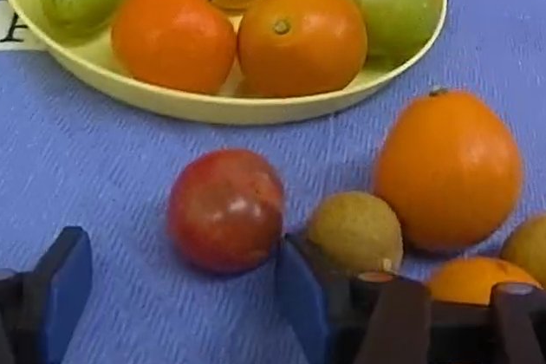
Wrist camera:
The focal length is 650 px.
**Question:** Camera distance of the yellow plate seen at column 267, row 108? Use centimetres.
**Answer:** 19.6 cm

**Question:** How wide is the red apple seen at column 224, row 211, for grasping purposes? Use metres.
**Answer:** 0.029 m

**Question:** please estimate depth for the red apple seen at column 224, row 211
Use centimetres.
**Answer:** 15.2 cm

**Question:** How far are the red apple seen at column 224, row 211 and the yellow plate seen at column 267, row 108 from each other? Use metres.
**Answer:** 0.052 m

